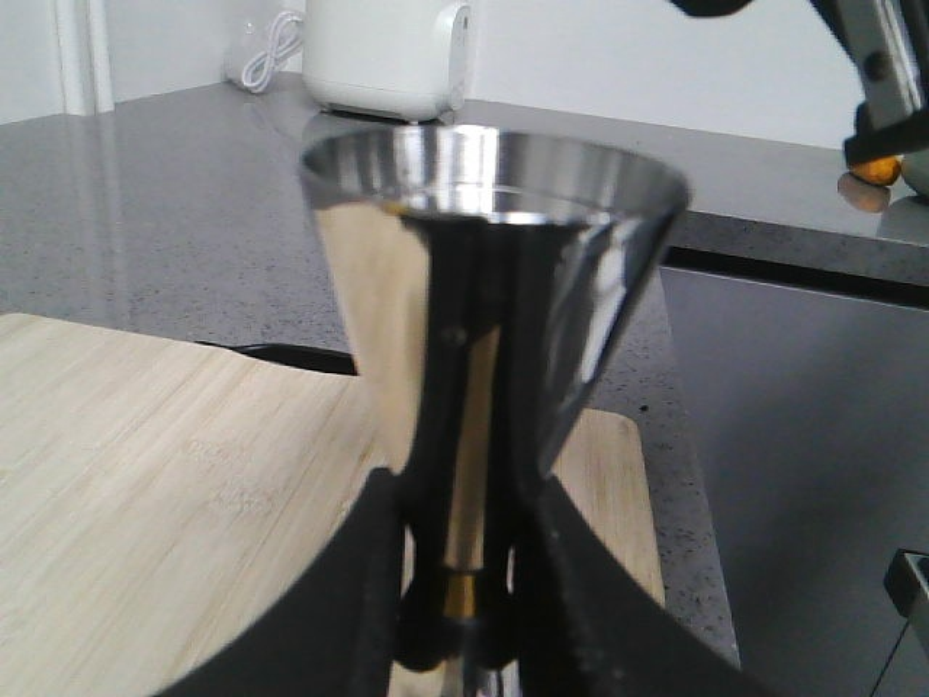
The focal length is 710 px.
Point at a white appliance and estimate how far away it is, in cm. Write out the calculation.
Position in the image: (389, 54)
Edge pixels: (302, 60), (468, 60)
Apparent size = 468 - 302 = 166 px
True size ≈ 22.2 cm
Distance = focal length · true size / apparent size = 710 · 22.2 / 166 = 95.0 cm
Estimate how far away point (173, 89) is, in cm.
96.6
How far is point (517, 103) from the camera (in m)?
1.22
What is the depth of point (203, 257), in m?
0.46
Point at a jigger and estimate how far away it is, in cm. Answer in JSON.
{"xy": [494, 260], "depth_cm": 6.8}
